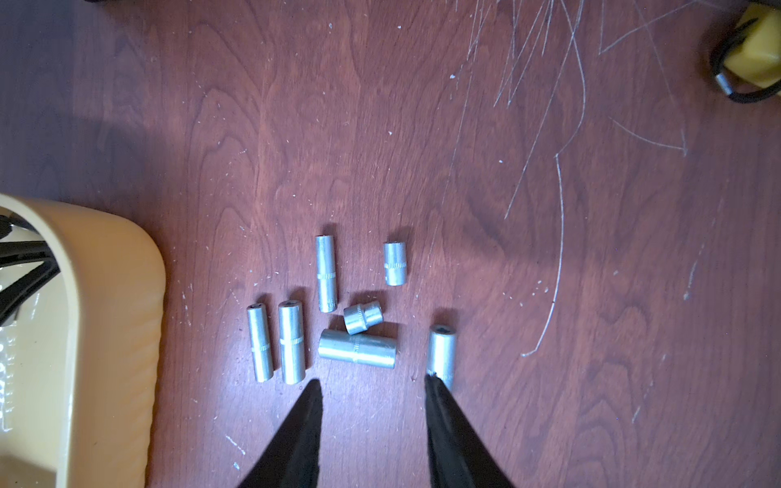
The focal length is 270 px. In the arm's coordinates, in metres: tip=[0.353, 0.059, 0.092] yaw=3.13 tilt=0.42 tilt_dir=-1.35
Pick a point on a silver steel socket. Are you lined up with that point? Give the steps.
Silver steel socket: pixel (362, 349)
Where the gripper would land: (394, 318)
Gap right in the image ≈ -0.018 m
Gap up in the image ≈ -0.014 m
Image right, in the arm's axes = (cos(yaw), sin(yaw)) = (cos(3.13), sin(3.13)) = (-1.000, 0.012)
Image up, in the arm's axes = (-sin(yaw), cos(yaw)) = (-0.012, -1.000)
Move = gap right · image right + gap up · image up = -0.018 · (-1.000, 0.012) + (-0.014) · (-0.012, -1.000) = (0.018, 0.014) m
Goal = tip + move = (0.353, 0.059) + (0.018, 0.014) = (0.371, 0.073) m
Distance to move = √(0.018² + 0.014²) = 0.023 m
Lined up (within 0.02 m)? 0.023 ≥ 0.02, so no
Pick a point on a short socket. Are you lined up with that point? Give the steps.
Short socket: pixel (364, 314)
Where the gripper would land: (394, 318)
Gap right in the image ≈ -0.017 m
Gap up in the image ≈ 0.005 m
Image right, in the arm's axes = (cos(yaw), sin(yaw)) = (cos(3.13), sin(3.13)) = (-1.000, 0.012)
Image up, in the arm's axes = (-sin(yaw), cos(yaw)) = (-0.012, -1.000)
Move = gap right · image right + gap up · image up = -0.017 · (-1.000, 0.012) + 0.005 · (-0.012, -1.000) = (0.017, -0.005) m
Goal = tip + move = (0.353, 0.059) + (0.017, -0.005) = (0.370, 0.054) m
Distance to move = √(0.017² + (-0.005)²) = 0.018 m
Lined up (within 0.02 m)? 0.018 < 0.02, so yes
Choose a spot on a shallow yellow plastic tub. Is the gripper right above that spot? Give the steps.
Shallow yellow plastic tub: pixel (79, 343)
Where the gripper would land: (394, 318)
Gap right in the image ≈ -0.155 m
Gap up in the image ≈ -0.002 m
Image right, in the arm's axes = (cos(yaw), sin(yaw)) = (cos(3.13), sin(3.13)) = (-1.000, 0.012)
Image up, in the arm's axes = (-sin(yaw), cos(yaw)) = (-0.012, -1.000)
Move = gap right · image right + gap up · image up = -0.155 · (-1.000, 0.012) + (-0.002) · (-0.012, -1.000) = (0.155, 0.000) m
Goal = tip + move = (0.353, 0.059) + (0.155, 0.000) = (0.508, 0.059) m
Distance to move = √(0.155² + 0.000²) = 0.155 m
Lined up (within 0.02 m)? 0.155 ≥ 0.02, so no
